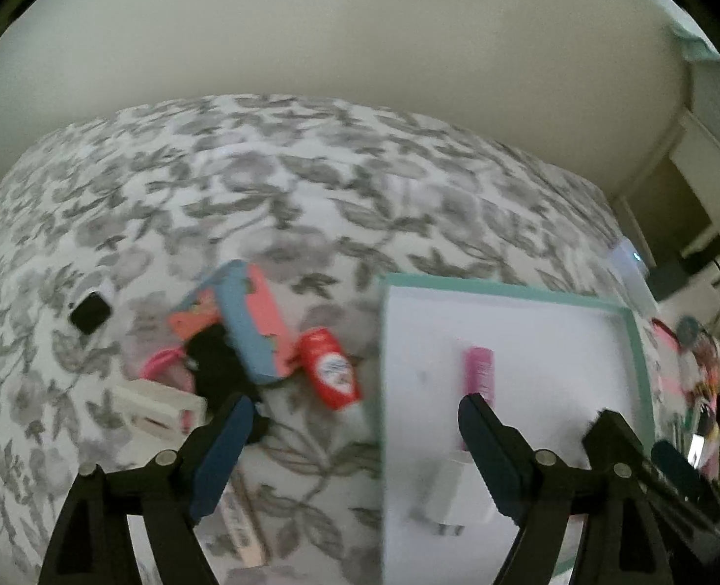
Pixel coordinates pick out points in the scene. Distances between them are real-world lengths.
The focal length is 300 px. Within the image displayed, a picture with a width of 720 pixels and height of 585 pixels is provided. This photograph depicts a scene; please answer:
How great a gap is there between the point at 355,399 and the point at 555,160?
1.745 feet

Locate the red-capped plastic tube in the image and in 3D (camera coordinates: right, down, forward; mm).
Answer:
(331, 369), at (-17, 46, 176)

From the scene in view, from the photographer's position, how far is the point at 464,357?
0.684 ft

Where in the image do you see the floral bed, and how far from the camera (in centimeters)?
[266,184], 26.4 centimeters

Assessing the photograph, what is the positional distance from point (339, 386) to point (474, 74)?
456mm

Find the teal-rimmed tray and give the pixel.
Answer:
(636,362)

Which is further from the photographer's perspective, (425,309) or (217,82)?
(217,82)

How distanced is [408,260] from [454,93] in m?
0.322

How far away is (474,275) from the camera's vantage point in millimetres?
251

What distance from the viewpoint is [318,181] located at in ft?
0.905

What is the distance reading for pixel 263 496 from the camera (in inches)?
5.82

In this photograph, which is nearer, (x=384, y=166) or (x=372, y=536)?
(x=372, y=536)

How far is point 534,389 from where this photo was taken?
0.203 metres

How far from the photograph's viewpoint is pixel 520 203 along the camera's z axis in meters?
0.317

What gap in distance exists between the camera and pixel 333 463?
165 millimetres

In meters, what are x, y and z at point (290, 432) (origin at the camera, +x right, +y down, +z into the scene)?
(-0.044, 0.087, 0.171)

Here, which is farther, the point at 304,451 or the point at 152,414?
the point at 304,451

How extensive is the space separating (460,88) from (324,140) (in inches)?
9.40

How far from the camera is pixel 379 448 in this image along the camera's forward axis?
17.4 cm

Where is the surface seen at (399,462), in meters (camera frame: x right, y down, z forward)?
(0.026, 0.107, 0.168)
